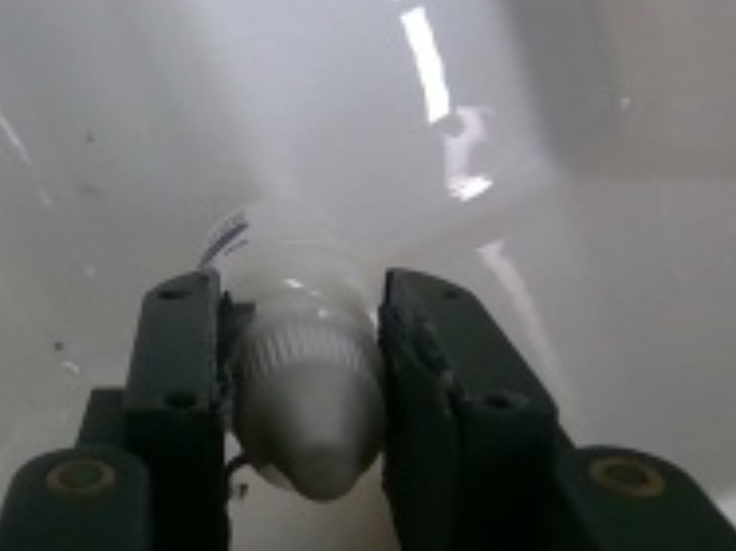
What's the distance to pixel (285, 277) from the camera position in millimeters? Tell me briefly.
It's about 112 millimeters away.
What's the distance to the small light bulb seen at (305, 399) from the camera position in millimeters? Tell me briefly.
It's about 91 millimeters away.
What's the distance to pixel (541, 57) from the camera position in millimeters? Tell me briefly.
It's about 203 millimeters away.
What's the distance to pixel (37, 356) from the camera position in millimeters? Tell me briefly.
It's about 197 millimeters away.
What's the distance to pixel (501, 76) from the camera position in millimeters? Tell me briefly.
It's about 202 millimeters away.
What's the distance to pixel (127, 549) from the camera position in millimeters? Tell me briefly.
It's about 60 millimeters away.
